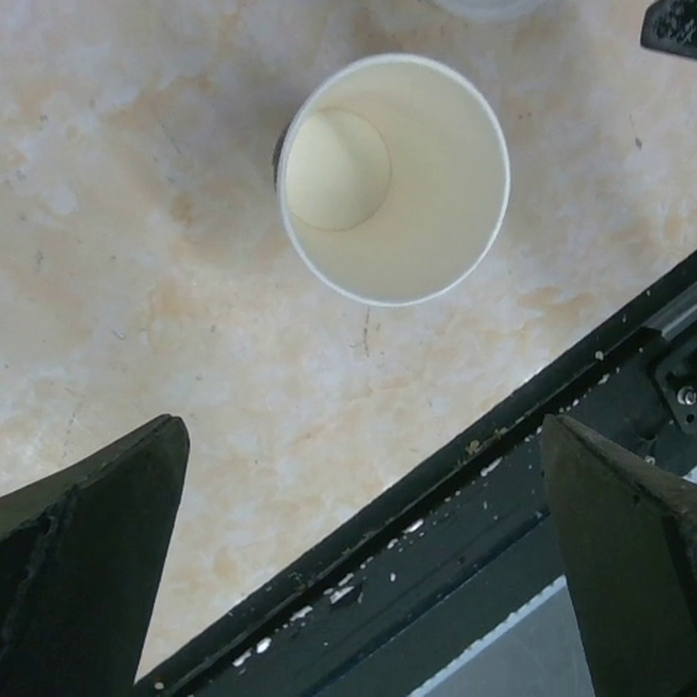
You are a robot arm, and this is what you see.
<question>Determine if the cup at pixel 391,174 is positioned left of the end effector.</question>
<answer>no</answer>
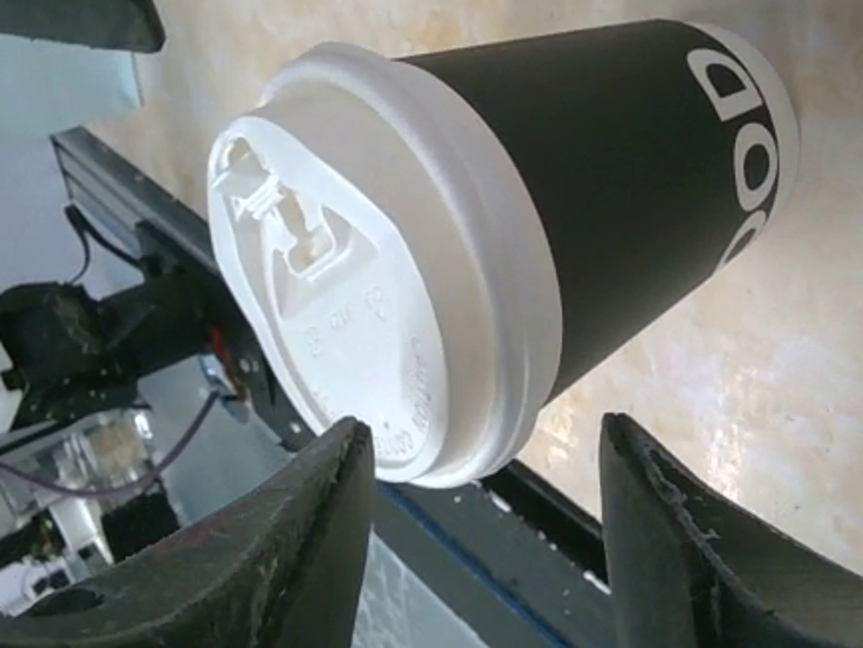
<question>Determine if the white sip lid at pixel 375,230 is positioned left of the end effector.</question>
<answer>yes</answer>
